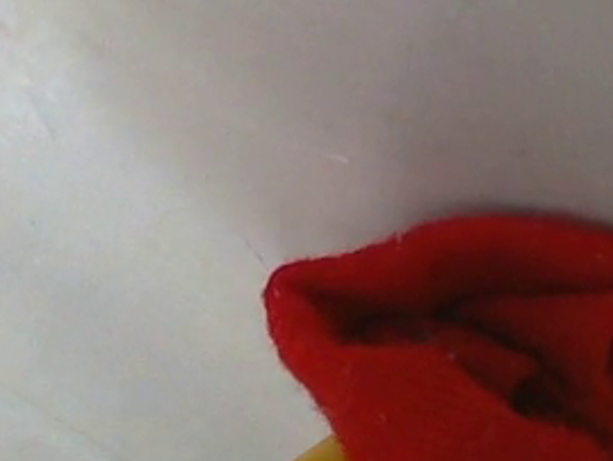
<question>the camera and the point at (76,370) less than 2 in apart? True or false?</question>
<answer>False.</answer>
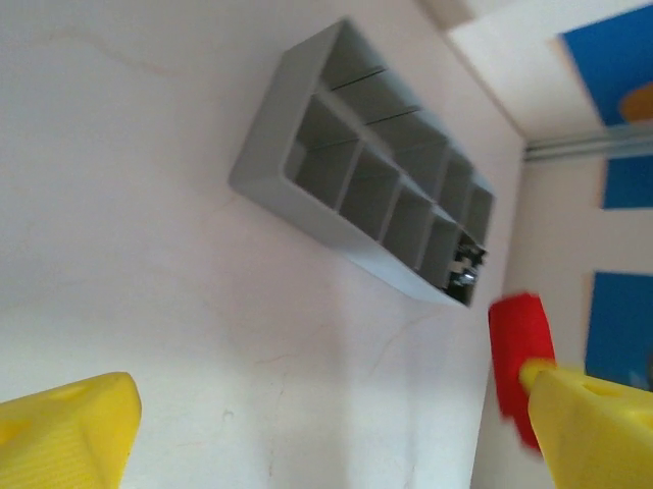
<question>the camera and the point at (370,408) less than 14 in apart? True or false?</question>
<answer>False.</answer>
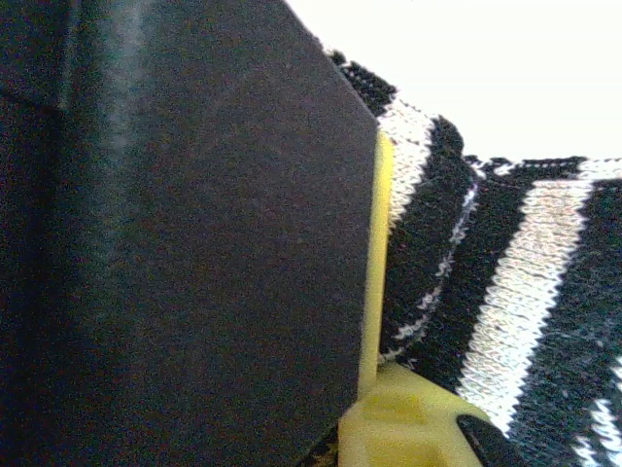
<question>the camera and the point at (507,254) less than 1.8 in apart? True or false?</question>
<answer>False.</answer>
